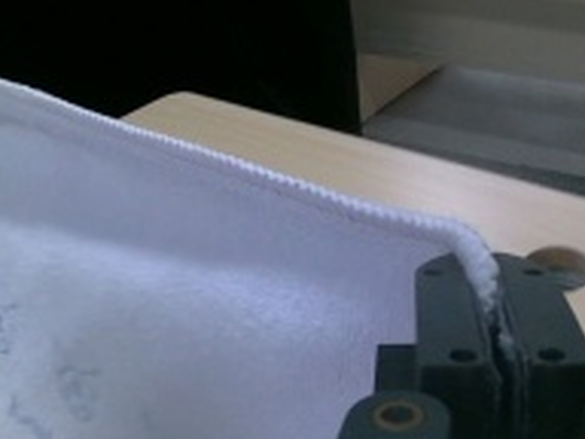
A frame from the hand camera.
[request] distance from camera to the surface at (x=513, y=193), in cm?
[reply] 49.5 cm
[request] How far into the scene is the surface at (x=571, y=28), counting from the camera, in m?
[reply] 1.428 m
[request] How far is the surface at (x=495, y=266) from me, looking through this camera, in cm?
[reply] 10.4 cm
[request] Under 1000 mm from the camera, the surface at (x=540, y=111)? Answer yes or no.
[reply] no
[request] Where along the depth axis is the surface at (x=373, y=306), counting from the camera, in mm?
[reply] 139 mm
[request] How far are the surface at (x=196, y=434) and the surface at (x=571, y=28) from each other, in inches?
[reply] 58.7 in
